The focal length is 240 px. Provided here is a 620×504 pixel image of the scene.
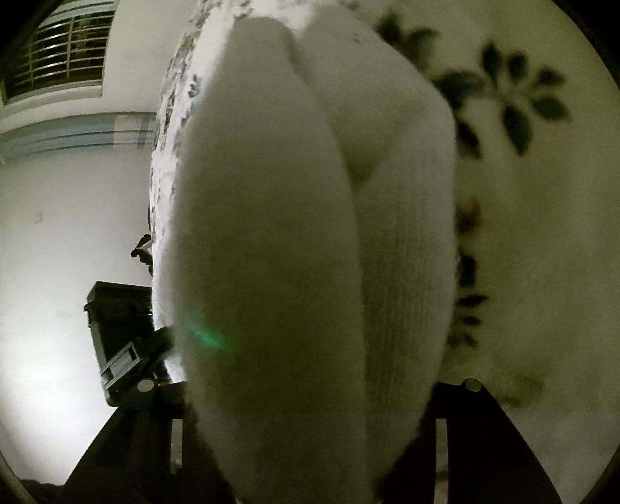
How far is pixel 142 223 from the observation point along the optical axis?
71.09 inches

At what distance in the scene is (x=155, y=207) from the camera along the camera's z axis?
2.426ft

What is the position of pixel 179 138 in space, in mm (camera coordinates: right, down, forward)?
(-292, -282, 439)

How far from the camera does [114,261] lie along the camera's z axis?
1.552 metres

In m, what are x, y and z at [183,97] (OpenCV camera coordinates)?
(-0.310, -0.409, 0.435)

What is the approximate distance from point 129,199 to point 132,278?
752 mm

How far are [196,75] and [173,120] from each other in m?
0.217

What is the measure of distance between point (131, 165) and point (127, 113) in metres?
0.560

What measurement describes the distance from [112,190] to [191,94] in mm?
2019

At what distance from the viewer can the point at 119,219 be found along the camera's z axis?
1648 mm

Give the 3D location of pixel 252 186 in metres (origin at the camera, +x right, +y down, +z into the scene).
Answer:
(-0.018, -0.026, 0.077)

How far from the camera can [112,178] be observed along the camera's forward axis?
1.607 metres

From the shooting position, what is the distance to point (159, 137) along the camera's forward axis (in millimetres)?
738

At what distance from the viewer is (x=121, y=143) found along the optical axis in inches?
60.30

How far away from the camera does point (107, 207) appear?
1569 millimetres

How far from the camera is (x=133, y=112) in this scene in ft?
4.492
